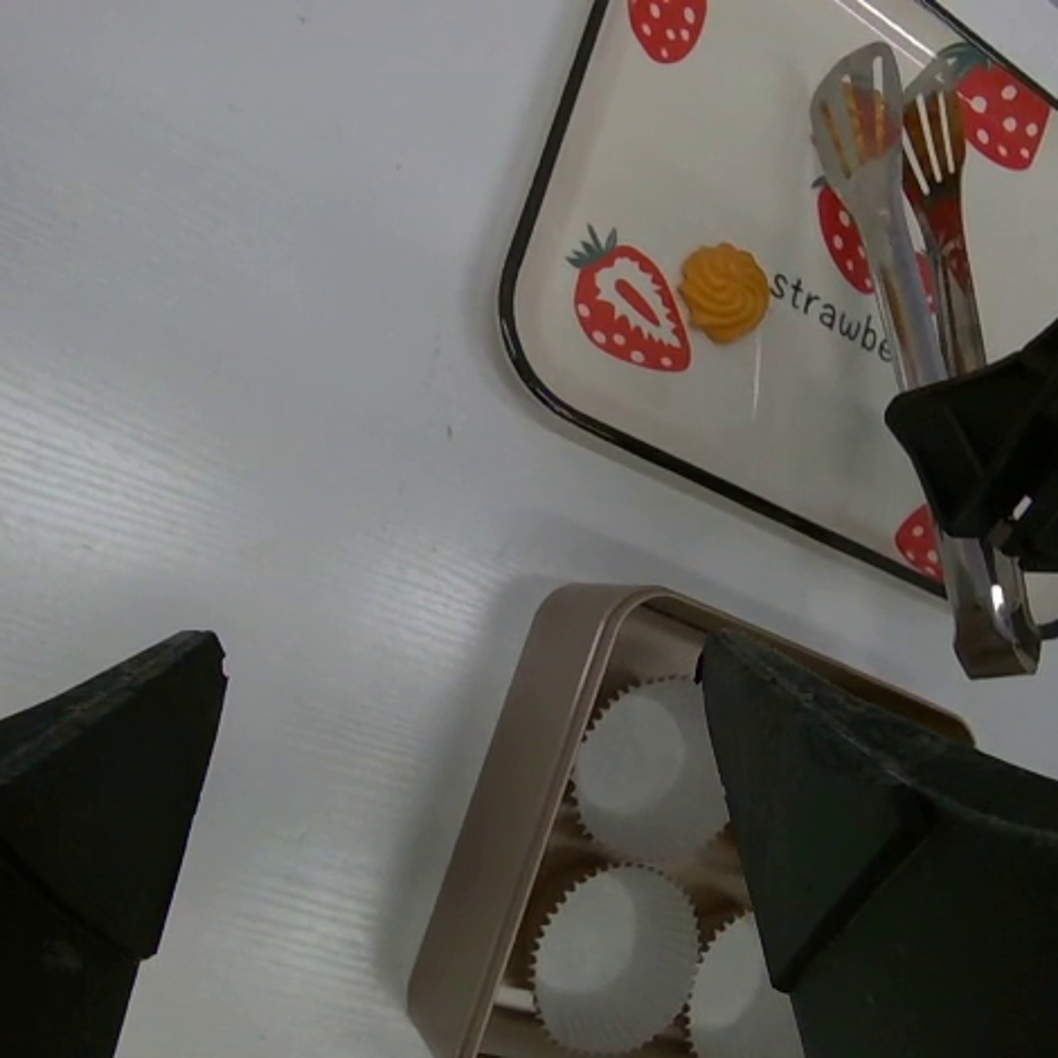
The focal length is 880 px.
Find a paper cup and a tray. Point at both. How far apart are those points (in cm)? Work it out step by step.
Paper cup: at (615, 955), depth ≈ 34.7 cm
Tray: at (676, 156), depth ≈ 36.9 cm
Gap in the image plane ≈ 32.8 cm
Depth gap = 36.9 - 34.7 = 2.2 cm
Distance = √(gap in the image plane² + depth gap²) = √(32.8² + 2.2²) = 32.9 cm
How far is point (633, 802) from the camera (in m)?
0.352
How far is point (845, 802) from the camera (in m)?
0.090
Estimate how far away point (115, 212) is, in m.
0.289
